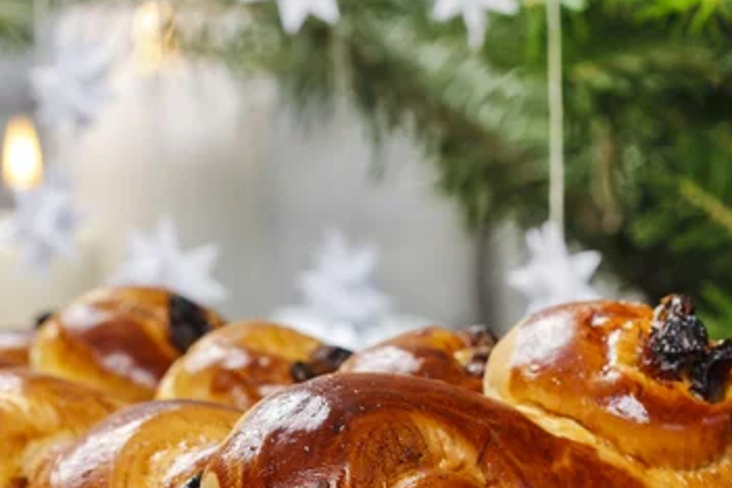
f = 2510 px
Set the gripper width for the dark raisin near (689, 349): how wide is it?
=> ~1.2 centimetres
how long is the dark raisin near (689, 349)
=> ~1.9 centimetres
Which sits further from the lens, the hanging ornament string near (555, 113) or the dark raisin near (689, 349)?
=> the hanging ornament string
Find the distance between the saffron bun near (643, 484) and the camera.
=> ~47.1 centimetres
